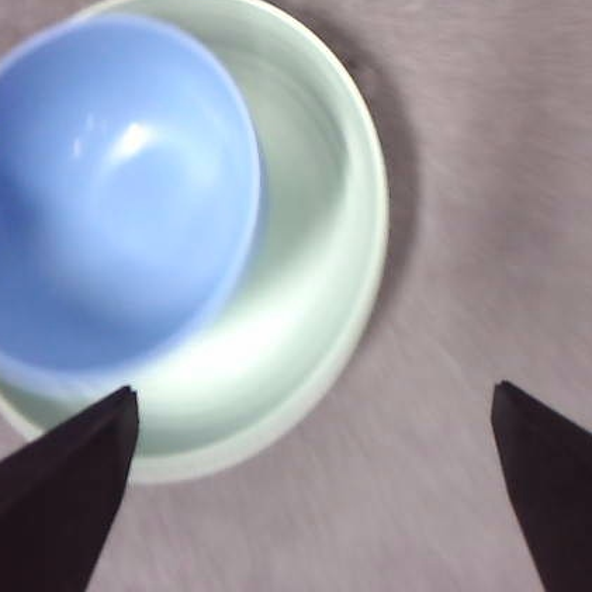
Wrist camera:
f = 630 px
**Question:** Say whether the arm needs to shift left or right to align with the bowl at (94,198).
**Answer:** left

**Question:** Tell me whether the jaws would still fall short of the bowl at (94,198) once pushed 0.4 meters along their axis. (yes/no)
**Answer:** no

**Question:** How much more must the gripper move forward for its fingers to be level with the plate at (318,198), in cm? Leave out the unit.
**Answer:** 15.6

